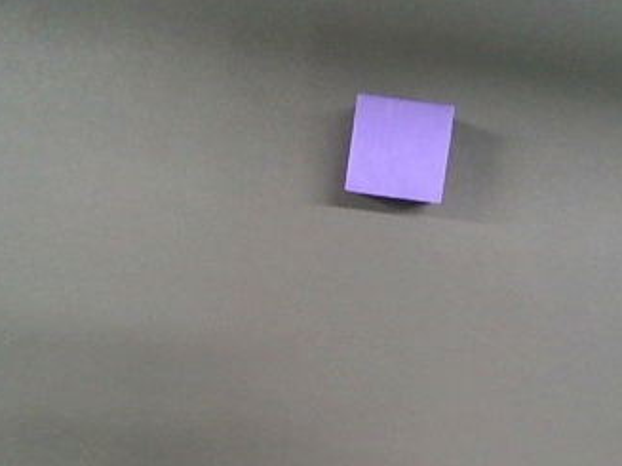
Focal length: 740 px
For a two-finger grasp, how wide is the purple block? No need to be exact.
Answer:
0.06 m
Estimate the camera's range to the purple block. No need to be exact.
Answer:
0.45 m
